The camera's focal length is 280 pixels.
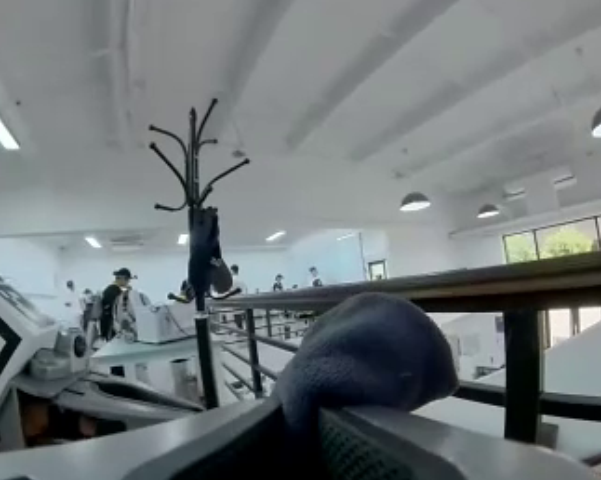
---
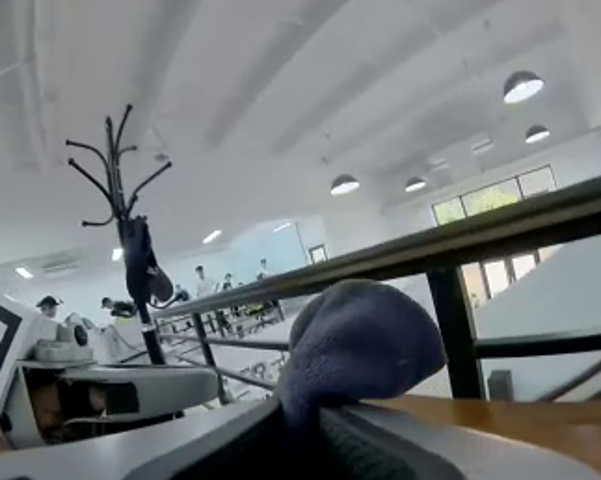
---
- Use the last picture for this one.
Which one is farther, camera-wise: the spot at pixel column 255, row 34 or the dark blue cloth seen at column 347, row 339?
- The spot at pixel column 255, row 34
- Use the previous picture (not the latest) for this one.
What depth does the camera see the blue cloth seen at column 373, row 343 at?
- Around 0.10 metres
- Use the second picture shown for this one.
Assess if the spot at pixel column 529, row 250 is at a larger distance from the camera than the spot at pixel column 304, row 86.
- Nope
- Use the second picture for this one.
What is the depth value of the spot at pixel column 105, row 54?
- Around 2.67 metres
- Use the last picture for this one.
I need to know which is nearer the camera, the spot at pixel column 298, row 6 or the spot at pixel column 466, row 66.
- The spot at pixel column 298, row 6
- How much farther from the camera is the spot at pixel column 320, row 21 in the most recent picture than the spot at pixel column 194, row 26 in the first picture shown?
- 0.59 metres
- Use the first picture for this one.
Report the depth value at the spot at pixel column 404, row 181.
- Around 6.52 metres
